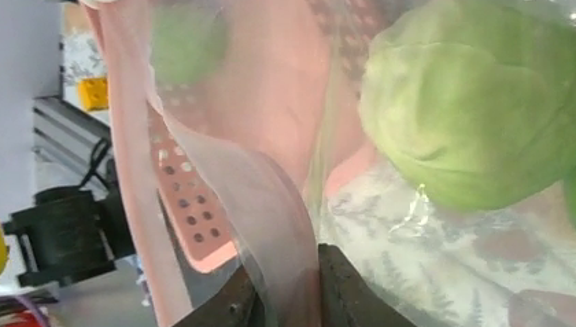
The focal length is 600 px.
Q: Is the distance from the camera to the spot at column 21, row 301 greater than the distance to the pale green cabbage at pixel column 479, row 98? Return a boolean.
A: true
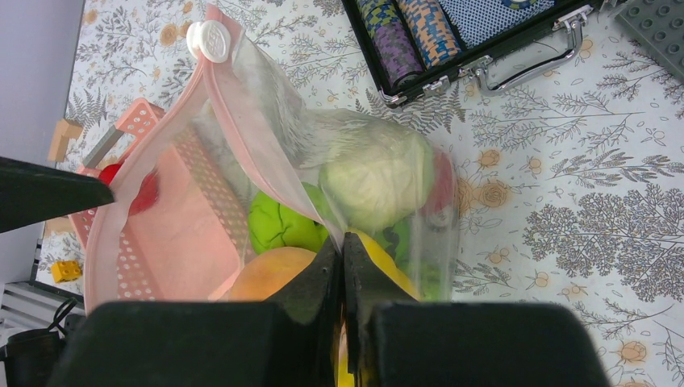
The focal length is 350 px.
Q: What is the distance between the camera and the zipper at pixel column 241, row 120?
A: The camera is 5.3 inches from the zipper at pixel column 241, row 120.
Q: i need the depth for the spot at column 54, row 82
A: The depth is 28.6 inches.
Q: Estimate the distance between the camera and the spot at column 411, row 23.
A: I'd say 15.1 inches.
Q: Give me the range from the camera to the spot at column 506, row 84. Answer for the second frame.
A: Depth: 14.6 inches.
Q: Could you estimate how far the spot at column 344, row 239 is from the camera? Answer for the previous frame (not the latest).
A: It's roughly 17.8 inches from the lens.
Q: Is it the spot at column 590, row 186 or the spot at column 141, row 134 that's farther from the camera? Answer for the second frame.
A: The spot at column 141, row 134, I'd say.
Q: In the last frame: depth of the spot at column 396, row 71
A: About 14.9 inches.
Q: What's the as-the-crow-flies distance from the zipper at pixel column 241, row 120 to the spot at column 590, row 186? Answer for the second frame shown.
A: roughly 13.8 inches
